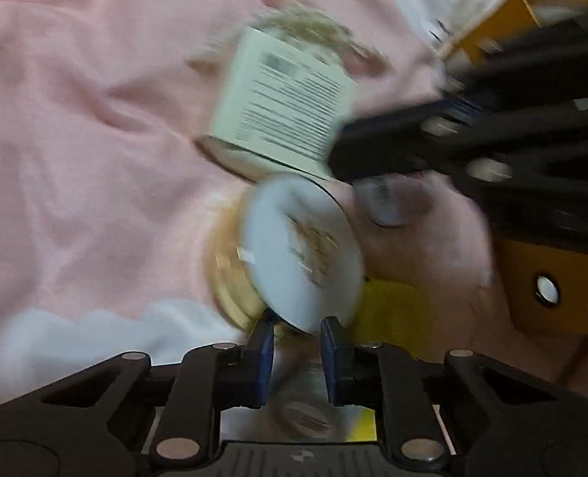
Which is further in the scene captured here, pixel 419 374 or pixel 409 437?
pixel 419 374

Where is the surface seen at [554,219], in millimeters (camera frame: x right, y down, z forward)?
(56, -4, 78)

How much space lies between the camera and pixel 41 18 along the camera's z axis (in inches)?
5.82

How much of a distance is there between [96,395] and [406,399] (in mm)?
65

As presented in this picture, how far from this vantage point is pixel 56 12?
154 millimetres

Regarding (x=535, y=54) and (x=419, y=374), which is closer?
(x=419, y=374)

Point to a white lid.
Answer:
(302, 247)

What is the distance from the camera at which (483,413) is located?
0.222 feet

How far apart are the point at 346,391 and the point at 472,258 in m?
0.19

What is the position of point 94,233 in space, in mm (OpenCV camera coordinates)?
(-82, -2, 158)

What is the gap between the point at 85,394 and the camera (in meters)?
0.08

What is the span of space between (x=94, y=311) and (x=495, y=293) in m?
0.26

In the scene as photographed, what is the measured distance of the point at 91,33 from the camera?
161 millimetres

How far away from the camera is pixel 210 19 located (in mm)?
189

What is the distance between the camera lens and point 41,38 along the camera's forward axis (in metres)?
0.15

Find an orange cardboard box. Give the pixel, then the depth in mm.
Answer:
(573, 297), 223 mm

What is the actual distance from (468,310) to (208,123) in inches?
7.85

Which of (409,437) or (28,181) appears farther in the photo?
(28,181)

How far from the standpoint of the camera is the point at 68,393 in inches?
2.90
